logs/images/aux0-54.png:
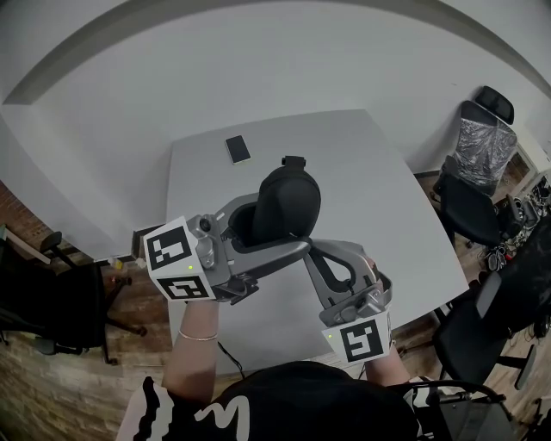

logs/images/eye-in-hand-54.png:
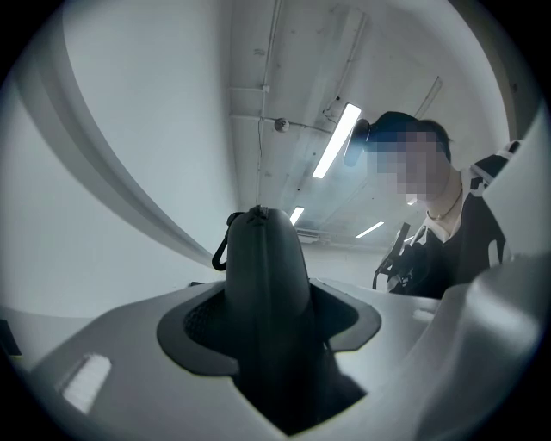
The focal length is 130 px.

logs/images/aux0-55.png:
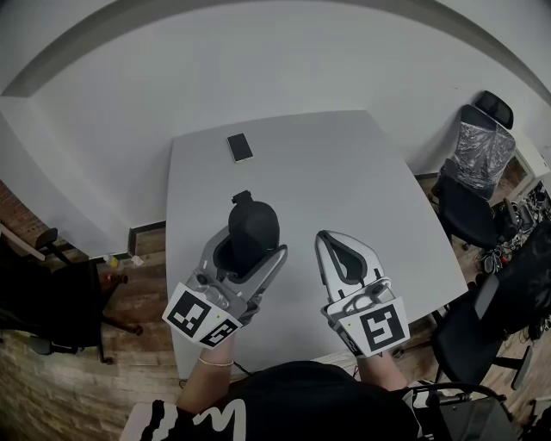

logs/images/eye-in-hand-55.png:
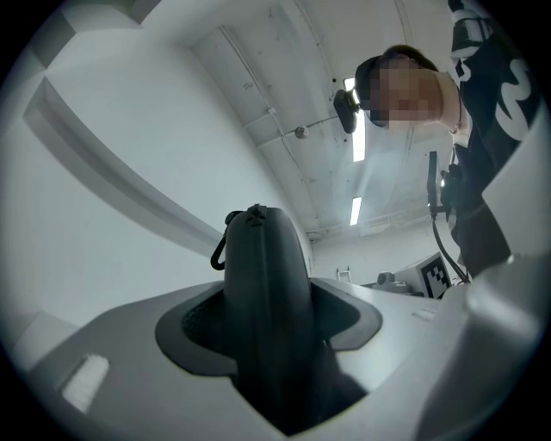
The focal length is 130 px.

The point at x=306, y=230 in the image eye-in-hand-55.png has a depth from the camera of 3.79m.
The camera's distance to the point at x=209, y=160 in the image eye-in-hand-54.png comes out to 1.20m.
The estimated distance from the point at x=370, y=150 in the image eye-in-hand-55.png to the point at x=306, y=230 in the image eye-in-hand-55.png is 2.64m.
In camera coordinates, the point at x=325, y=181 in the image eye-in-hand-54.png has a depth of 2.35m.
